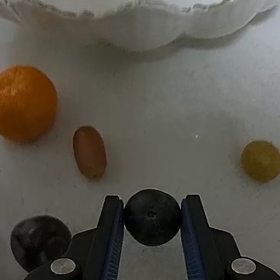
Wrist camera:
Question: How wide is the small dark fruit at (x=152, y=217) from the gripper's point of view?
Answer: 2.2cm

Question: The white scalloped bowl at (x=142, y=20) or the small dark fruit at (x=152, y=217), which one's closer?
Answer: The small dark fruit

